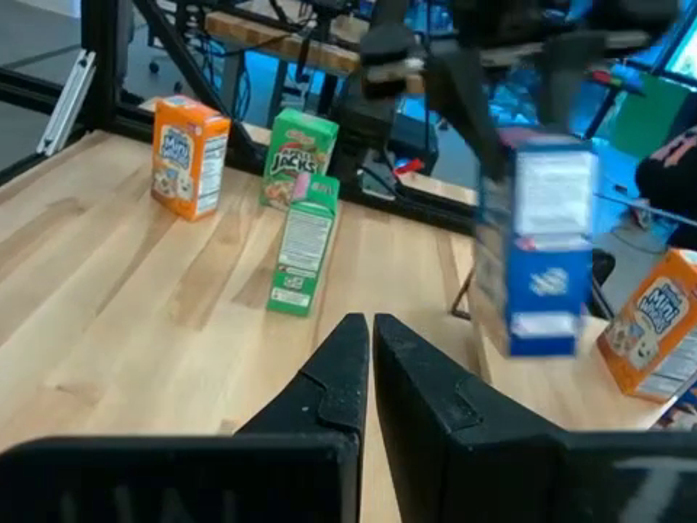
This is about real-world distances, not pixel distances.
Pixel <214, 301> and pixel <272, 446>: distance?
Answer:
They're about 43.4 cm apart.
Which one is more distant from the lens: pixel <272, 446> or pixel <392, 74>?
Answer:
I think pixel <392, 74>.
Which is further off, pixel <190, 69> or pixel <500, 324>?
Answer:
Pixel <190, 69> is the more distant one.
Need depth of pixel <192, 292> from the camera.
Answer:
It's 45.5 cm away.
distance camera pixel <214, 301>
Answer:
It's 45.2 cm away.
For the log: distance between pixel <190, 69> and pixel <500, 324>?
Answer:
I get 54.8 cm.
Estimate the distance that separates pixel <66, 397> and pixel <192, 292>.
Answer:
I'd say 15.0 cm.
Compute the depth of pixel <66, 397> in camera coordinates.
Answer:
About 33.0 cm from the camera.
